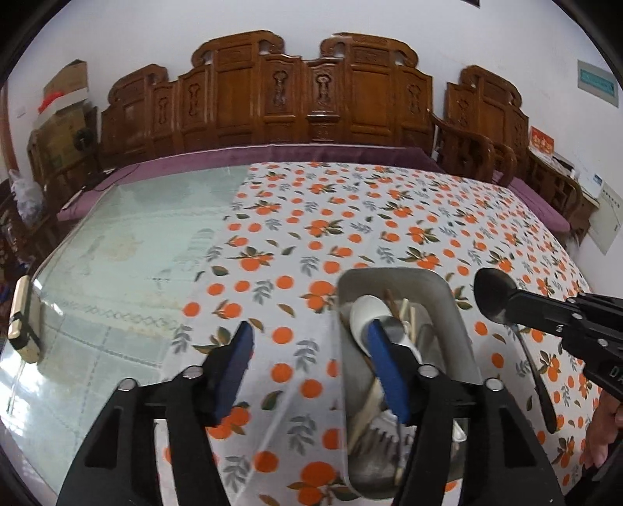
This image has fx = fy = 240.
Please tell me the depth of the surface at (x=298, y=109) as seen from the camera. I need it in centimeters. 102.7 cm
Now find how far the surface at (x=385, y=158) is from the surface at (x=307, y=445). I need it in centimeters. 107.7 cm
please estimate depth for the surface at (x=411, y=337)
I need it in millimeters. 234 mm
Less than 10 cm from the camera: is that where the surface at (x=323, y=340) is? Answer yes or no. no
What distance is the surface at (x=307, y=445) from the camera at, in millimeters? 162 mm
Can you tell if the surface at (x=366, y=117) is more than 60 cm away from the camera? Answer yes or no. yes
